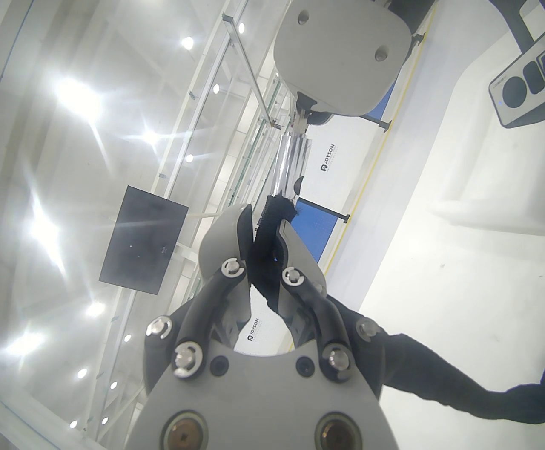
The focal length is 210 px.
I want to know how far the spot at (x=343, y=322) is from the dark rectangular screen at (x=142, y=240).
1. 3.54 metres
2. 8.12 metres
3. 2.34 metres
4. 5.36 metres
1
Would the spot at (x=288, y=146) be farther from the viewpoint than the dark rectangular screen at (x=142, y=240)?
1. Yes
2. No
2
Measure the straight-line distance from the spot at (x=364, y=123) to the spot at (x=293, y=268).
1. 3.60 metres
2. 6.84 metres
1
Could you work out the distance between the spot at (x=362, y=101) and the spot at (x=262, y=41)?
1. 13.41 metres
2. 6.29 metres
2
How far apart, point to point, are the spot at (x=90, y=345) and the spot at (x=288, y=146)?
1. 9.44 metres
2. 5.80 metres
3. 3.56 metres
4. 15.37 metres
2
